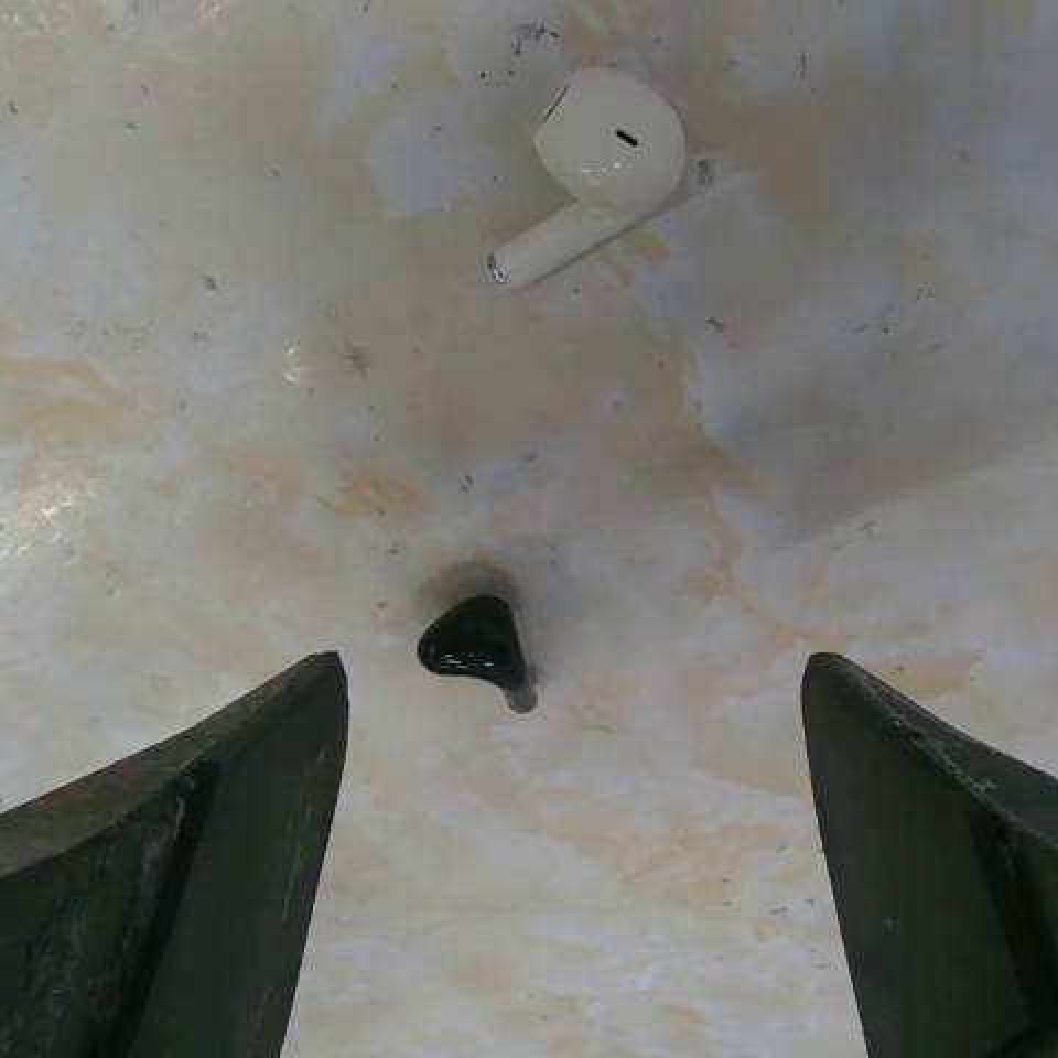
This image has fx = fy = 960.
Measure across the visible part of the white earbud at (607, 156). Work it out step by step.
Physical span ≈ 2.7 cm
Endpoints: (550, 273), (642, 87)
Span in pixels = √((642 − 550)² + (273 − 87)²) = 208 px
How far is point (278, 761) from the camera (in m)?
0.113
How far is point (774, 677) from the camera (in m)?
0.188
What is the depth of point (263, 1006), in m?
0.109
